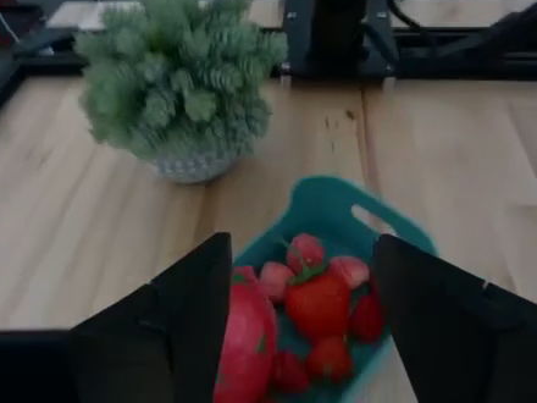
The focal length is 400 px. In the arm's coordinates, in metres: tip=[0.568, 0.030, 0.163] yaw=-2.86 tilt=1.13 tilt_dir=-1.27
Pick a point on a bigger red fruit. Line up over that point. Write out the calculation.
Bigger red fruit: at (248, 344)
Where the gripper would land: below the image
Gap right in the image ~ -0.025 m
Gap up in the image ~ 0.024 m
Image right, in the arm's axes = (cos(yaw), sin(yaw)) = (cos(-2.86), sin(-2.86)) = (-0.961, -0.278)
Image up, in the arm's axes = (-sin(yaw), cos(yaw)) = (0.278, -0.961)
Move = gap right * image right + gap up * image up = -0.025 * (-0.961, -0.278) + 0.024 * (0.278, -0.961) = (0.031, -0.016) m
Goal = tip + move = (0.568, 0.030) + (0.031, -0.016) = (0.599, 0.014) m
Distance to move = sqrt(0.031**2 + (-0.016)**2) = 0.035 m
Lined up to begin with (within 0.02 m)? 0.035 >= 0.02, so no
